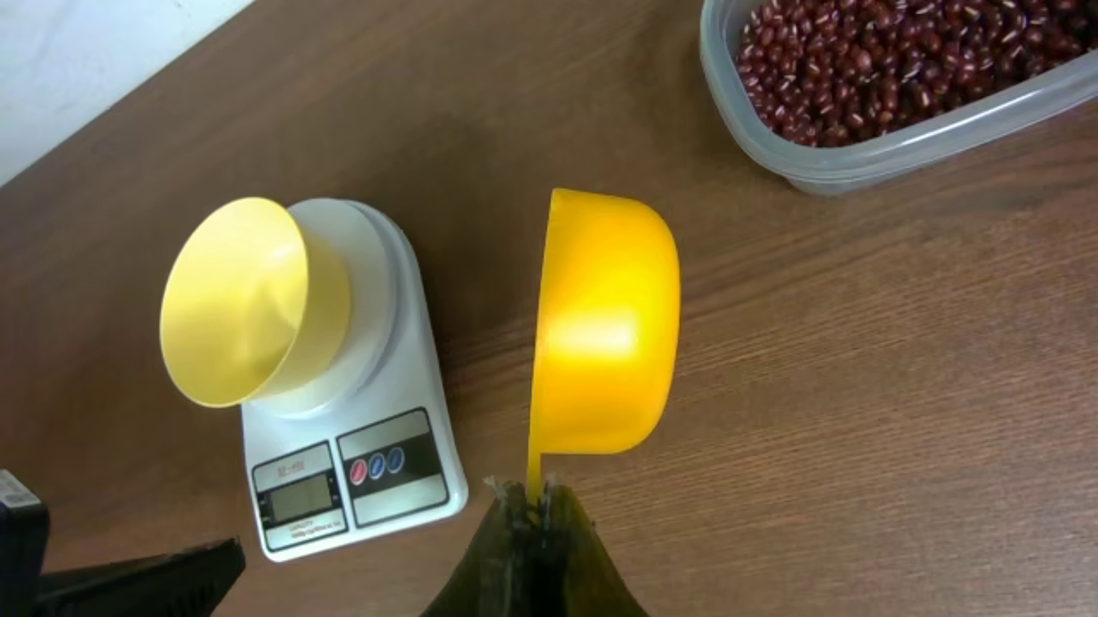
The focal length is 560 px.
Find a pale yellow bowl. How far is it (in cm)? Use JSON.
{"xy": [258, 293], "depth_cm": 36.0}
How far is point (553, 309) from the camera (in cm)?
9.2
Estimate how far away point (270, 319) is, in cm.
35.4
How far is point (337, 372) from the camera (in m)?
0.327
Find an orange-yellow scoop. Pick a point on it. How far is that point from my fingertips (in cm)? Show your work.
Where the fingertips would meet: at (543, 512), depth ≈ 9.5 cm
Orange-yellow scoop: at (608, 309), depth ≈ 9.3 cm
Forward = object depth − fingertip depth = 9.3 − 9.5 = -0.2 cm
Right of the fingertips ≈ 1.1 cm
Down from the fingertips ≈ -3.5 cm
Total distance = √(forward² + right² + down²) = √((-0.2)² + 1.1² + (-3.5)²) = 3.7 cm
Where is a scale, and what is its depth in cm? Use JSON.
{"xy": [355, 477], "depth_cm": 33.0}
